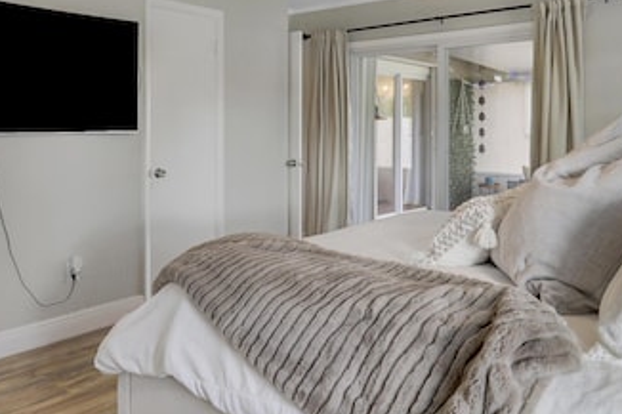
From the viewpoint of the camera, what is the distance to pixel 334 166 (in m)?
5.69

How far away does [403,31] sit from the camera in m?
5.36

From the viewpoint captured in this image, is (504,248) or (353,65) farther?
(353,65)

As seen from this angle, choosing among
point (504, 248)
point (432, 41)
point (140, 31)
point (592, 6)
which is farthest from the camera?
point (432, 41)

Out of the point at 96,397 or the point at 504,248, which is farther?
the point at 96,397

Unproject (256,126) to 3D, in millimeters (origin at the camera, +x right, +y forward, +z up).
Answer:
(-439, 4783, 638)

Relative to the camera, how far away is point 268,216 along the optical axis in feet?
16.5

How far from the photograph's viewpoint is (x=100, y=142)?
11.6 ft

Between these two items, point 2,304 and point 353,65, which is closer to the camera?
point 2,304

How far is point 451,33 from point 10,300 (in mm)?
3898

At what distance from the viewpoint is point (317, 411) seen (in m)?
1.55

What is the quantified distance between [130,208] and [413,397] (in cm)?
275

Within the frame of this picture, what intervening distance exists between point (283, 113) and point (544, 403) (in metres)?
3.94

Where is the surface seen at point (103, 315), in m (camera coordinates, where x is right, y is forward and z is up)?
(-1.27, 3.68, -0.66)

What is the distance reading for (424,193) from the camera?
5927 mm

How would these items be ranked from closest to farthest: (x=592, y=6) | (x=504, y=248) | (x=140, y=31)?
1. (x=504, y=248)
2. (x=140, y=31)
3. (x=592, y=6)

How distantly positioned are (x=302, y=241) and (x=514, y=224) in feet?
2.35

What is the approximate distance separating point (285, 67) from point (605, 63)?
229 cm

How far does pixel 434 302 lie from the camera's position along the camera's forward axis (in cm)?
159

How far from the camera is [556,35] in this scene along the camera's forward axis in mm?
4536

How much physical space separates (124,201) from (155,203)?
256 mm

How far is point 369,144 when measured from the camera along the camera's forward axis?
6021 millimetres

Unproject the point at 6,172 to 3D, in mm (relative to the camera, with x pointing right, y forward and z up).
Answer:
(-1618, 3060, 177)
